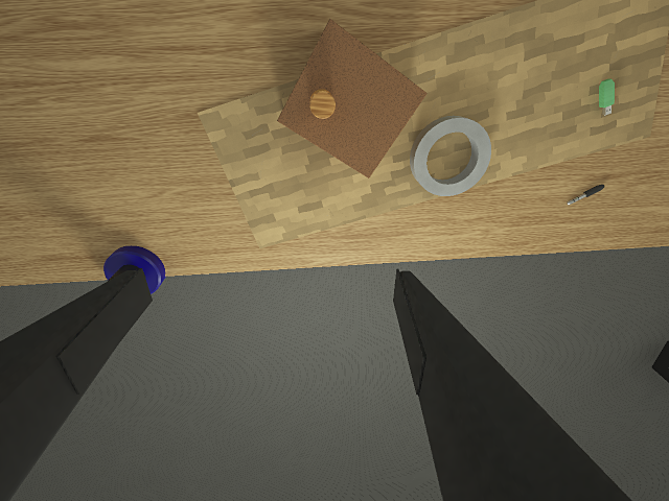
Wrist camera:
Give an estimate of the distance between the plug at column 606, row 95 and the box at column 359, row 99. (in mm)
I get 366 millimeters.

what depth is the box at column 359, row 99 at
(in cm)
Its depth is about 38.6 centimeters.

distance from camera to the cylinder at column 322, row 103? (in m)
I'd say 0.352 meters.

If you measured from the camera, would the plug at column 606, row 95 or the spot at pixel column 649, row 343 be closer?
Pretty sure it's the plug at column 606, row 95.

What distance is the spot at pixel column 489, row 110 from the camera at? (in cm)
It's roughly 48.1 centimeters from the lens.

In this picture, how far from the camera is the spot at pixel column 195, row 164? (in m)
Depth: 0.496 meters.

